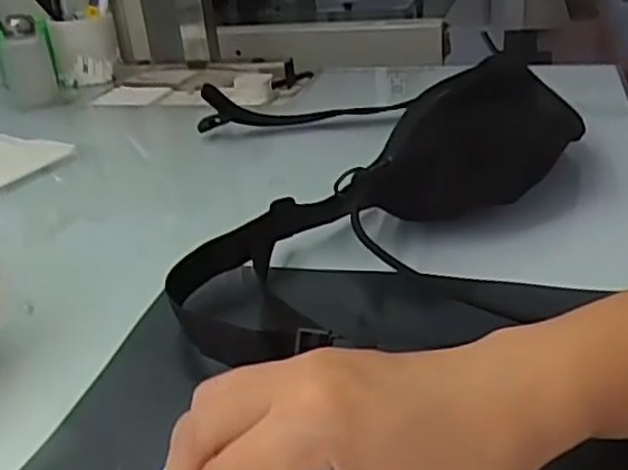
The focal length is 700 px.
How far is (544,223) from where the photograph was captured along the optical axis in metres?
0.546

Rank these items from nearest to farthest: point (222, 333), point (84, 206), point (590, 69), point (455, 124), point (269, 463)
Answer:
1. point (269, 463)
2. point (222, 333)
3. point (455, 124)
4. point (590, 69)
5. point (84, 206)

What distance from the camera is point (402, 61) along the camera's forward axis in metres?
1.151

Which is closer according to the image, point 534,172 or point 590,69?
point 534,172

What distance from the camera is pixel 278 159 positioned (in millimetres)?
825

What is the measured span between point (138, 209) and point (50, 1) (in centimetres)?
34.3

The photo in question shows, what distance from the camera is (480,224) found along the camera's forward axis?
0.520 meters

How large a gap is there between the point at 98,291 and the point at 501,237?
865 millimetres

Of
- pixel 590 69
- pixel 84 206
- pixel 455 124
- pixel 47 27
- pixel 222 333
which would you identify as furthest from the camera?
pixel 84 206

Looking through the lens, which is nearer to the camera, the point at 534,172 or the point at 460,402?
the point at 460,402

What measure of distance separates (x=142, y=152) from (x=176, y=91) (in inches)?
4.60

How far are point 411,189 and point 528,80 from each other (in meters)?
0.217

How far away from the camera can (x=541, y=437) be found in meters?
0.236

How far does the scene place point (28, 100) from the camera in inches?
40.08

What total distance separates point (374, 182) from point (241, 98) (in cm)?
46.6

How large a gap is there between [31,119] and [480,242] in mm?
723

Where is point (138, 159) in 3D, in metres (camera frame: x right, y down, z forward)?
(-0.272, -0.117, 1.099)

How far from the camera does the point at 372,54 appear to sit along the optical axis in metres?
1.193

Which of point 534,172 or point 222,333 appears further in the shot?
point 534,172

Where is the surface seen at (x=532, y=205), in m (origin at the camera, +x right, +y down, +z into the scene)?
(0.166, -0.022, 0.528)

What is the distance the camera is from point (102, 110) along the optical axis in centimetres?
97.9

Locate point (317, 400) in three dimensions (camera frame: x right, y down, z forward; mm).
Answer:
(1, 51, 218)

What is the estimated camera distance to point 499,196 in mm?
509
